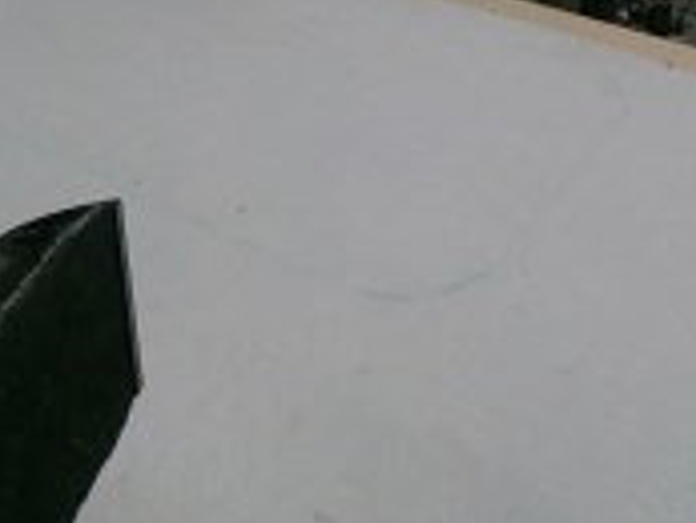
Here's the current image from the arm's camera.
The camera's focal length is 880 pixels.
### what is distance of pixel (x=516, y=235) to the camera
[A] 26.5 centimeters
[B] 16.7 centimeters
[A] 26.5 centimeters

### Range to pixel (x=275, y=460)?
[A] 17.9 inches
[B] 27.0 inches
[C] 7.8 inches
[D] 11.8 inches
[C] 7.8 inches

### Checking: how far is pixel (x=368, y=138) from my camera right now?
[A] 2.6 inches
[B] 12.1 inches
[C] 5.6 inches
[B] 12.1 inches

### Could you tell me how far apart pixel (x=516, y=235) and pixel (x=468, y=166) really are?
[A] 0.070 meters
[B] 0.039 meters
[B] 0.039 meters

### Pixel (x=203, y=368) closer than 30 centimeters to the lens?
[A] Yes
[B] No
[A] Yes

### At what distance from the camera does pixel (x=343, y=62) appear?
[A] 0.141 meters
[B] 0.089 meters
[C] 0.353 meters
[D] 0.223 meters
[C] 0.353 meters

